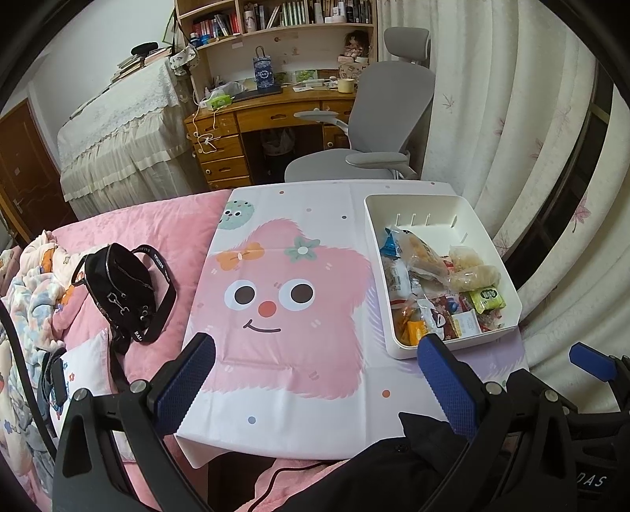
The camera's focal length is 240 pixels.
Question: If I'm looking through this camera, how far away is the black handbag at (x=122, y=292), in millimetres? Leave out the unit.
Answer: 501

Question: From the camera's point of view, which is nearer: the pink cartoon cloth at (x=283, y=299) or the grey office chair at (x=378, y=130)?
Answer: pink cartoon cloth

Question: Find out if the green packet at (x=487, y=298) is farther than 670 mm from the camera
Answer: nope

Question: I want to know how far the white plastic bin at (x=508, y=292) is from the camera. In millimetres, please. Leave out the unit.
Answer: 329

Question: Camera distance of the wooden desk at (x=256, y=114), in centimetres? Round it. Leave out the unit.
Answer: 116

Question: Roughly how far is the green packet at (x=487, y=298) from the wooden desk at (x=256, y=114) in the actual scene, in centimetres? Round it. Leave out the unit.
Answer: 139

